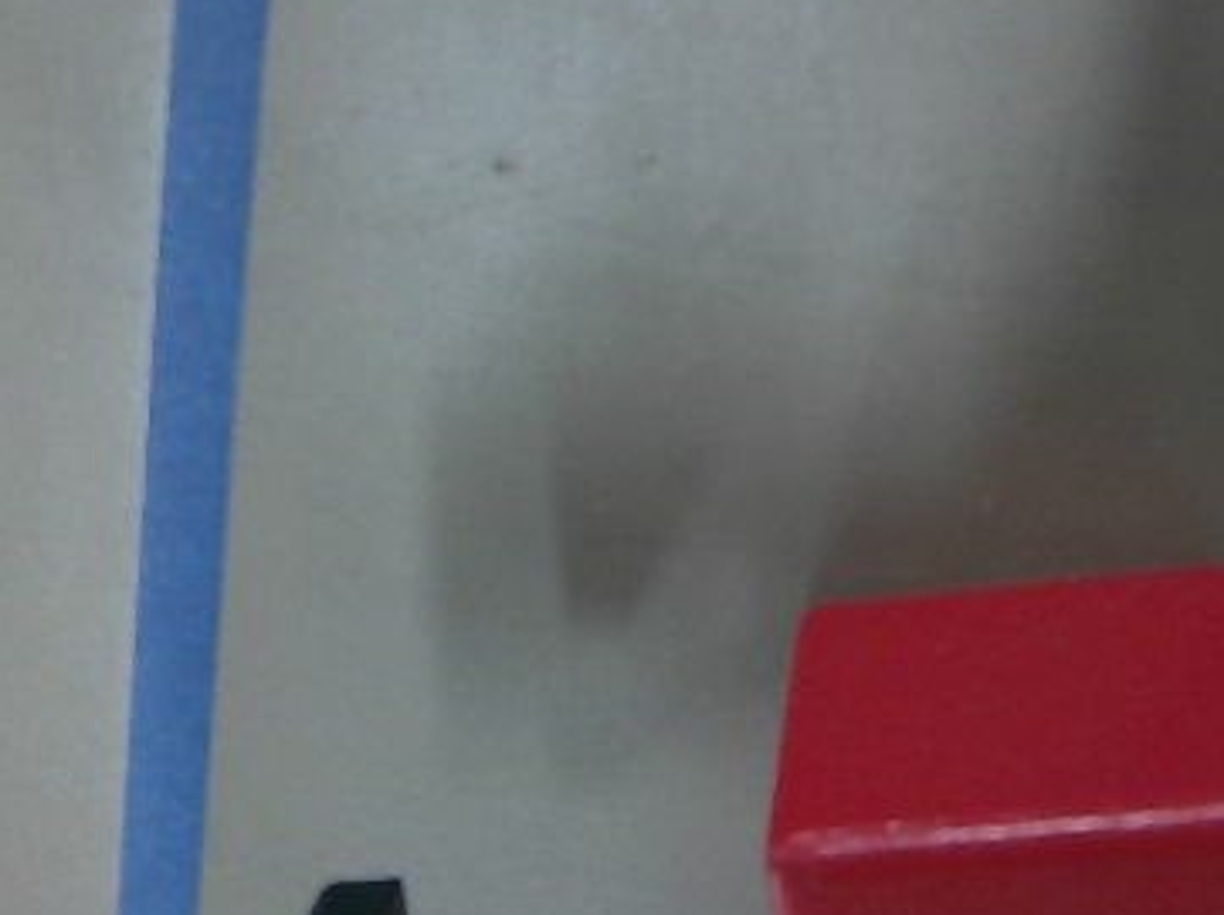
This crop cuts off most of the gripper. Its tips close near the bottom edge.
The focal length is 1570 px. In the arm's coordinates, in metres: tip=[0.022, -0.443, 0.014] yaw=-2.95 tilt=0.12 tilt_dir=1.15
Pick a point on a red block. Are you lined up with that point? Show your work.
Red block: pixel (1073, 828)
Spot straight below the gripper: (877, 908)
Gap right in the picture ≈ 0.016 m
Gap up in the picture ≈ 0.025 m
Picture right, in the arm's axes = (cos(yaw), sin(yaw)) = (cos(-2.95), sin(-2.95)) = (-0.982, -0.190)
Picture up, in the arm's axes = (-sin(yaw), cos(yaw)) = (0.190, -0.982)
Move = gap right × picture right + gap up × picture up = 0.016 × (-0.982, -0.190) + 0.025 × (0.190, -0.982) = (-0.011, -0.028) m
Target = tip + move = (0.022, -0.443) + (-0.011, -0.028) = (0.011, -0.471) m
Distance to move = √((-0.011)² + (-0.028)²) = 0.030 m
Lined up (within 0.02 m)? 0.030 ≥ 0.02, so no
